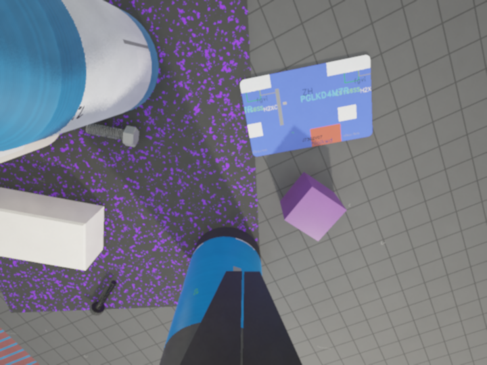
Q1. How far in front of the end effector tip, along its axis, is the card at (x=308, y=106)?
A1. 102 millimetres

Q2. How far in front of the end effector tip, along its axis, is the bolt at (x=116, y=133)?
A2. 95 millimetres

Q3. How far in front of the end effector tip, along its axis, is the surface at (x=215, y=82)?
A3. 102 millimetres

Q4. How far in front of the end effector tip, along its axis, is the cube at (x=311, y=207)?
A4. 76 millimetres

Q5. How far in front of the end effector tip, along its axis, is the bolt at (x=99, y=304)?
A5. 102 millimetres

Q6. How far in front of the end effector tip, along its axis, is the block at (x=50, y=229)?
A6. 77 millimetres

